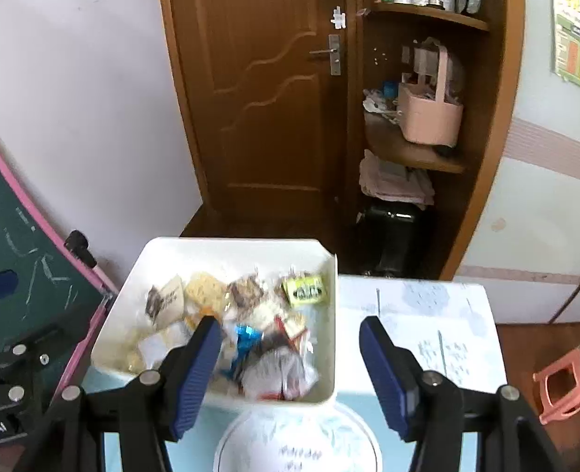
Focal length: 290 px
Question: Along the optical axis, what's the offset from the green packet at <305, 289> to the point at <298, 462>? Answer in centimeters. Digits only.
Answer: -15.6

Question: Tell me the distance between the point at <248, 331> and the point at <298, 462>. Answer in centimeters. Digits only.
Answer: 18.0

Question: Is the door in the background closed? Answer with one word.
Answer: Yes

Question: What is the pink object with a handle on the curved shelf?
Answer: A pink basket or bag

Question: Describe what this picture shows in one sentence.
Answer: A white bin full of small packaged items sits on a table below dark gripper fingers, with a brown door and a wooden shelf unit in the background.

